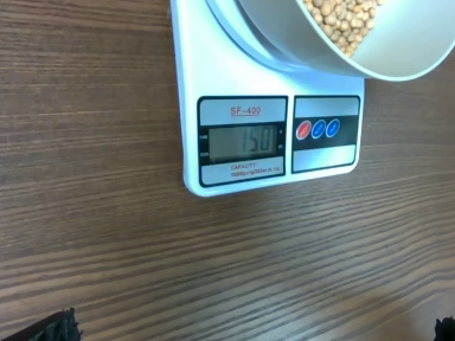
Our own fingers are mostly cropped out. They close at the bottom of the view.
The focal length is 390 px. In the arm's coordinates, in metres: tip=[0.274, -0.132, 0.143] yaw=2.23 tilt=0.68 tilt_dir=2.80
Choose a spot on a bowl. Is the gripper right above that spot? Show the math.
Bowl: pixel (421, 20)
Spot straight below the gripper: (115, 231)
Error right in the picture ≈ 0.171 m
Error up in the picture ≈ 0.132 m
Picture right, in the arm's axes = (cos(yaw), sin(yaw)) = (cos(2.23), sin(2.23)) = (-0.612, 0.790)
Picture up, in the arm's axes = (-sin(yaw), cos(yaw)) = (-0.790, -0.612)
Move = error right · picture right + error up · picture up = 0.171 · (-0.612, 0.790) + 0.132 · (-0.790, -0.612) = (-0.209, 0.054) m
Goal = tip + move = (0.274, -0.132) + (-0.209, 0.054) = (0.065, -0.078) m
Distance to move = √((-0.209)² + 0.054²) = 0.216 m
Lined up (within 0.02 m)? 0.216 ≥ 0.02, so no
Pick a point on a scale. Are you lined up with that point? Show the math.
Scale: pixel (270, 110)
Spot straight below the gripper: (115, 231)
Error right in the picture ≈ 0.096 m
Error up in the picture ≈ 0.075 m
Picture right, in the arm's axes = (cos(yaw), sin(yaw)) = (cos(2.23), sin(2.23)) = (-0.612, 0.790)
Picture up, in the arm's axes = (-sin(yaw), cos(yaw)) = (-0.790, -0.612)
Move = error right · picture right + error up · picture up = 0.096 · (-0.612, 0.790) + 0.075 · (-0.790, -0.612) = (-0.118, 0.030) m
Goal = tip + move = (0.274, -0.132) + (-0.118, 0.030) = (0.156, -0.102) m
Distance to move = √((-0.118)² + 0.030²) = 0.122 m
Lined up (within 0.02 m)? 0.122 ≥ 0.02, so no
